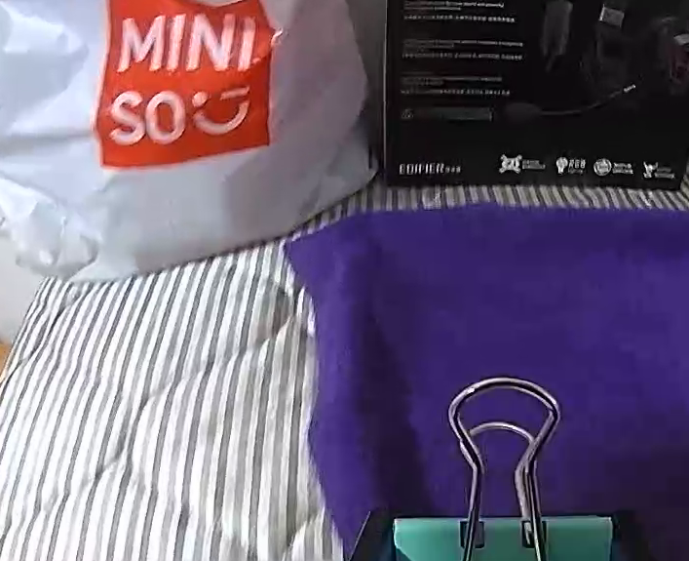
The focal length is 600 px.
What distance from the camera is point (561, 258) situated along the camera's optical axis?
11.77 inches

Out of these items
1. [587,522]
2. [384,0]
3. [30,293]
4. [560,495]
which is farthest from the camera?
[30,293]

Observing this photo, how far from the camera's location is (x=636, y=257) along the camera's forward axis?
296mm

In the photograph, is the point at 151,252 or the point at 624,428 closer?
the point at 624,428

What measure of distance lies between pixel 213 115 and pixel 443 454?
0.597ft

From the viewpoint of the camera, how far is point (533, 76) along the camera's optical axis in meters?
0.332

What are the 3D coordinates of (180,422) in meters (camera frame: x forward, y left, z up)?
(0.266, 0.078, -0.062)

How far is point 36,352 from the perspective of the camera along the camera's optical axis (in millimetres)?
316

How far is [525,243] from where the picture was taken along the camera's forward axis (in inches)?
11.76

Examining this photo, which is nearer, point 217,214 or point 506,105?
point 217,214

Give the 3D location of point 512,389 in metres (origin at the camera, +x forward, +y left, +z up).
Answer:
(0.250, -0.072, -0.047)

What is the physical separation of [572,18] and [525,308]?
17.3cm

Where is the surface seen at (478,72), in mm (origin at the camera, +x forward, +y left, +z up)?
(334, -72, 124)

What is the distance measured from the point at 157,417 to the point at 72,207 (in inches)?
5.02

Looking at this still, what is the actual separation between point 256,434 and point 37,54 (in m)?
0.221

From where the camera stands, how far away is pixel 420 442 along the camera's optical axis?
235 mm

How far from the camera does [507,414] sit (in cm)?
24.0

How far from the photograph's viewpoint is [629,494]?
0.205 m

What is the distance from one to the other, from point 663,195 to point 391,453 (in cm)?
28.6

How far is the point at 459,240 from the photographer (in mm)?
299

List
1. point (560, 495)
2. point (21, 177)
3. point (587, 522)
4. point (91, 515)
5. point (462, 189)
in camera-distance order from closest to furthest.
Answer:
point (587, 522) < point (560, 495) < point (91, 515) < point (21, 177) < point (462, 189)

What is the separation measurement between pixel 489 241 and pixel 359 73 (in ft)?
0.422

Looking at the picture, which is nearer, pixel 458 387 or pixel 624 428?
pixel 624 428
